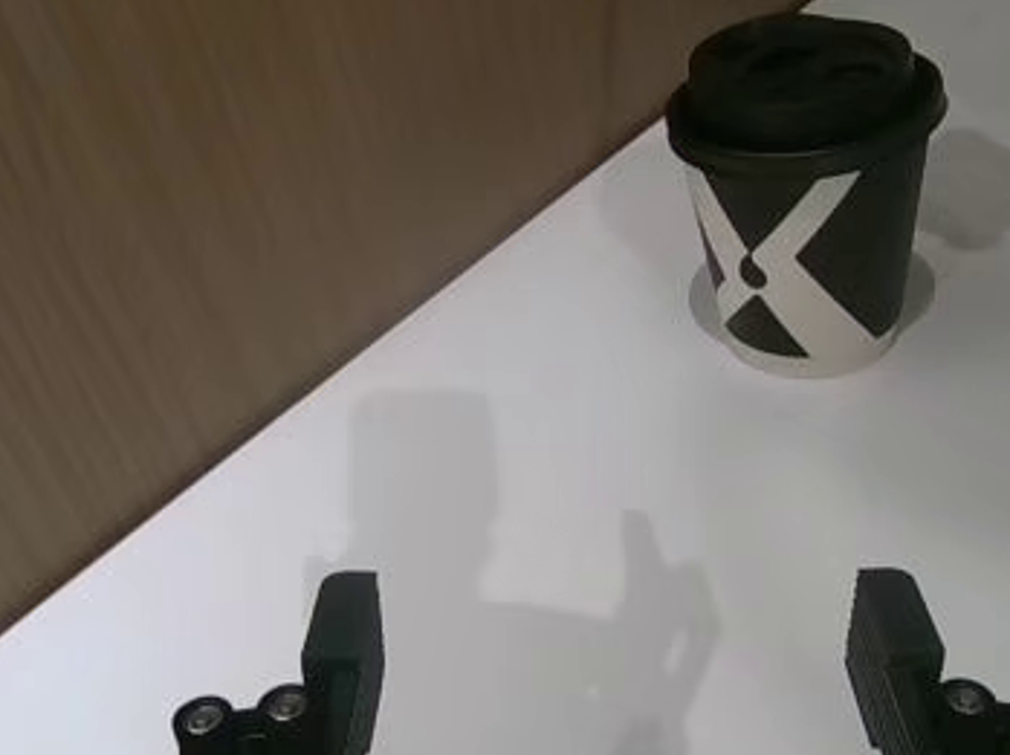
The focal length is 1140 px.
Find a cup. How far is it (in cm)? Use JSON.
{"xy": [805, 117], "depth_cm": 34.7}
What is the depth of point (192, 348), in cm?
41.0
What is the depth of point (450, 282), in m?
0.512
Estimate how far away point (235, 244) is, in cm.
41.4
